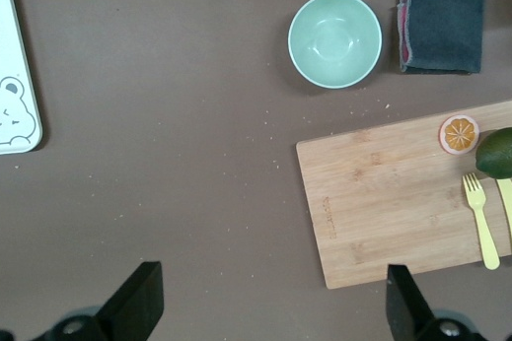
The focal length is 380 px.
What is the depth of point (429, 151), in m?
0.551
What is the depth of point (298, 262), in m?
0.597
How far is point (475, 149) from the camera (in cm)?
54.8
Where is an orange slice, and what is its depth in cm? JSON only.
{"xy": [459, 134], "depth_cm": 54.2}
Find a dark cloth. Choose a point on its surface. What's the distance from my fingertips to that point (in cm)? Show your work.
Where the fingertips would meet: at (278, 273), depth ~ 16.4 cm
Dark cloth: at (442, 20), depth ~ 51.6 cm
Forward = object depth - fingertip depth = 51.6 - 16.4 = 35.2 cm
Right of the fingertips ~ 19.9 cm
Down from the fingertips ~ -21.5 cm
Distance = sqrt(forward**2 + right**2 + down**2) = sqrt(35.2**2 + 19.9**2 + (-21.5)**2) = 45.8 cm
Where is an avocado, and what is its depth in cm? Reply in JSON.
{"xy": [507, 153], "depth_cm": 49.2}
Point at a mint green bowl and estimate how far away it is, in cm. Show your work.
Position in the image: (334, 38)
Opposite edges: (287, 40), (382, 40)
Size in pixels = 382 - 287 = 95 px
Physical size ~ 12.1 cm
Distance from the camera = focal length * physical size / size in pixels = 380 * 12.1 / 95 = 48.4 cm
